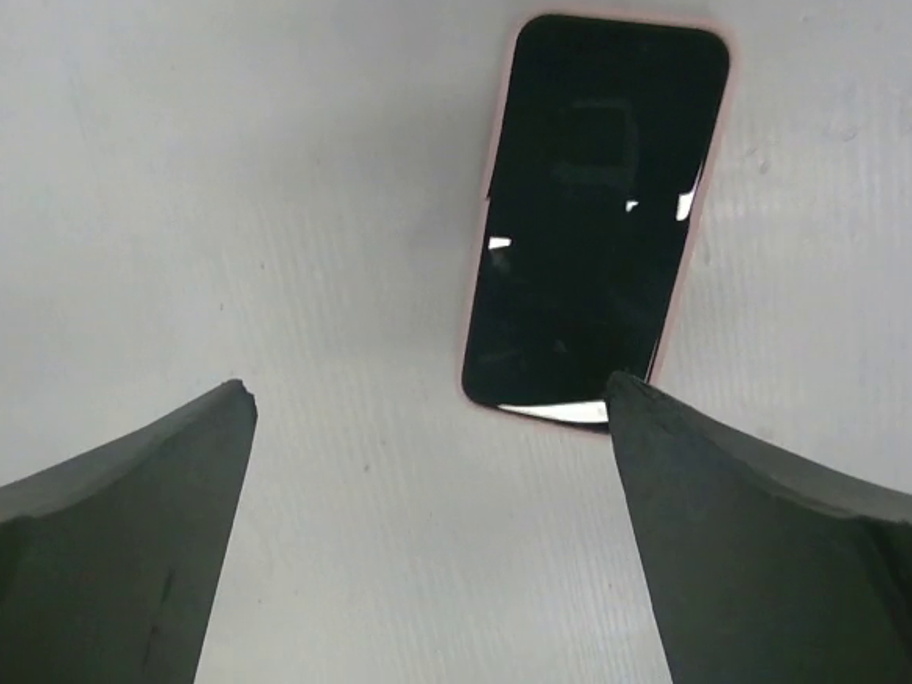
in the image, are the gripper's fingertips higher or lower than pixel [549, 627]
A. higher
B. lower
A
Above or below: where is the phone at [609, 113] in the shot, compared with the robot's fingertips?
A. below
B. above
B
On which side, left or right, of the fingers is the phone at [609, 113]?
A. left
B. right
B
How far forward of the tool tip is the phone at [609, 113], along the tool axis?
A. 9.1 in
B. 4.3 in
B
